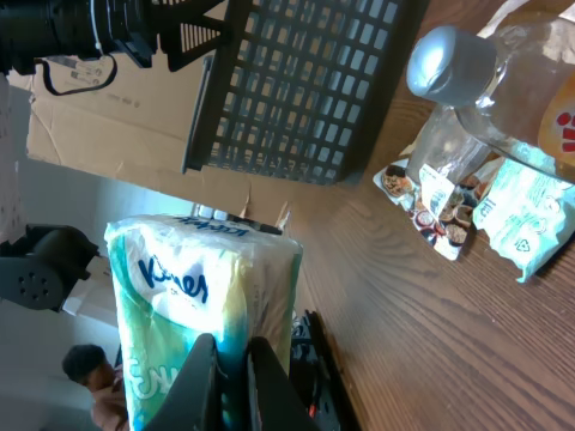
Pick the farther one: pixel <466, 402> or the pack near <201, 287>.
pixel <466, 402>
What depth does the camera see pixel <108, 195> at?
369.9 cm
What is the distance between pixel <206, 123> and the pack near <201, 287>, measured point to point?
49.0 cm
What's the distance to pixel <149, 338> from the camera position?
9.9 cm
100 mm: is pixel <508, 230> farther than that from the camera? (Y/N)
Y
